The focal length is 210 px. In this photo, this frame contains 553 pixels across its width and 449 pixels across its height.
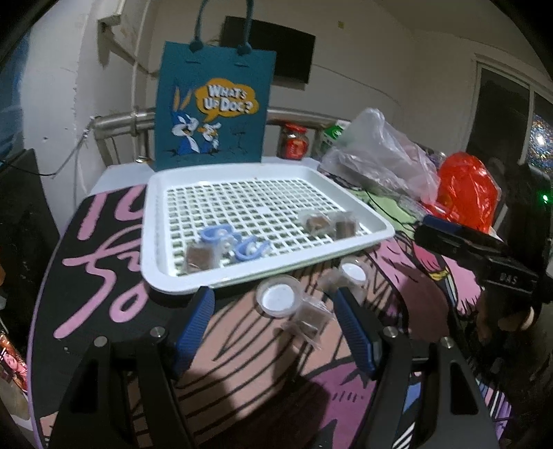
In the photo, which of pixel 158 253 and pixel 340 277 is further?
pixel 340 277

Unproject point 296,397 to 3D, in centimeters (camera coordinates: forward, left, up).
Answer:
(12.1, -1.6, -12.0)

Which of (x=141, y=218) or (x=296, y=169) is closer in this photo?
(x=141, y=218)

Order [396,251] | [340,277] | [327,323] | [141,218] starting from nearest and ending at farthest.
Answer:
[327,323], [340,277], [141,218], [396,251]

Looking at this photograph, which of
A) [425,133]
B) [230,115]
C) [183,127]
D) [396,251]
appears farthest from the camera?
[425,133]

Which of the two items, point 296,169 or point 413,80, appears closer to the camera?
point 296,169

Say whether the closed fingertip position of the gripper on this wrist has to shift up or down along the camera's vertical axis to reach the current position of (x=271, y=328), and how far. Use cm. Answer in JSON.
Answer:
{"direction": "down", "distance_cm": 4.7}

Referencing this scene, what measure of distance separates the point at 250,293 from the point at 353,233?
0.151 m

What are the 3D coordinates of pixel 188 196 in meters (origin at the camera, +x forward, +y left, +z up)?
(0.309, 0.132, 0.058)

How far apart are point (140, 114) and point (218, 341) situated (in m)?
0.522

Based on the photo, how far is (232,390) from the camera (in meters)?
0.120

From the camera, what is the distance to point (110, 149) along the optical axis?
47.1 centimetres

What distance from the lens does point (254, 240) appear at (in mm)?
218

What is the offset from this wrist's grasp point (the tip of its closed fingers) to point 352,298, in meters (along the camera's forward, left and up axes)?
(-0.031, -0.041, 0.002)

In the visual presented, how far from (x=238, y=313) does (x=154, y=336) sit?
0.377 ft

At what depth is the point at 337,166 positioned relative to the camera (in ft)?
1.636

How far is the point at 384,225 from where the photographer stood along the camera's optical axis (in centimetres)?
28.5

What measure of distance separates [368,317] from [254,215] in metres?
0.226

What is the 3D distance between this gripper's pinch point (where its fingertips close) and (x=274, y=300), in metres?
0.064

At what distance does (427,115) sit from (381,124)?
7.328 ft

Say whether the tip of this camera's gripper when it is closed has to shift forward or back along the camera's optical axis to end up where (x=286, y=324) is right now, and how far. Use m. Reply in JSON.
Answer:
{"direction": "forward", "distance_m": 0.029}

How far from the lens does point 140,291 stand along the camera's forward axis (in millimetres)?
170

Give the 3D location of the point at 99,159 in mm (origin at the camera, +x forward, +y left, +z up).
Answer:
(394, 460, 195)

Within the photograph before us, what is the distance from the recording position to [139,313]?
0.501 feet

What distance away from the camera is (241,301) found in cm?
18.8

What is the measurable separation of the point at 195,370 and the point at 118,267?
0.464 feet

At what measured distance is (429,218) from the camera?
8.10 inches
